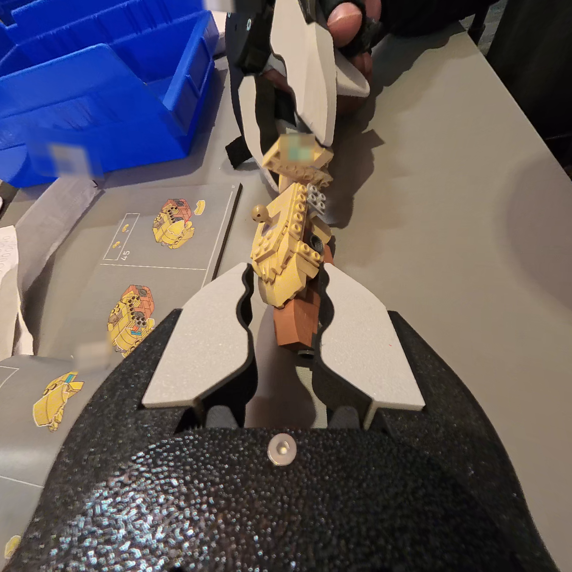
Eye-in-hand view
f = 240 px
Query: please estimate depth for point column 153, row 477
Result: The depth is 1.8 in.
Query: I'm wondering how far point column 402, row 448 is from point column 416, row 212.
Result: Best guess: 6.7 in.
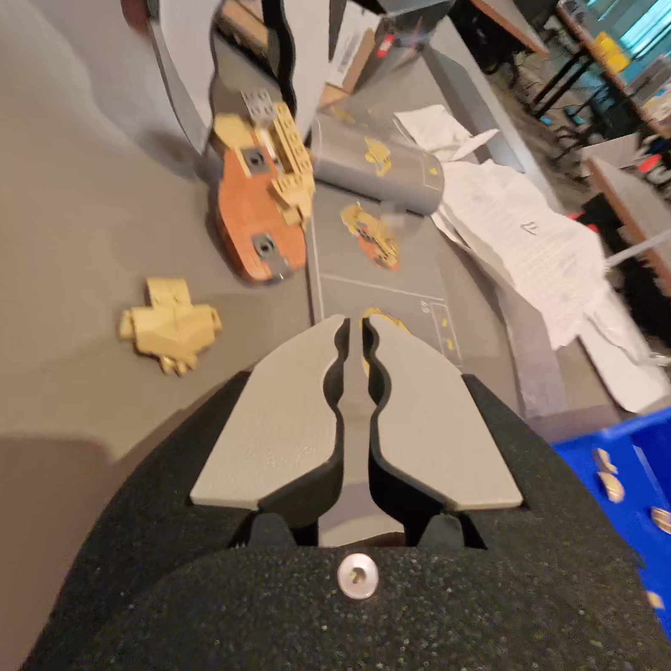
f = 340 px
Query: please estimate depth for point column 411, row 497
Result: The depth is 2.6 in.
Query: I'm wondering how far point column 411, row 497 is from point column 149, row 197.
Result: Best guess: 8.4 in.
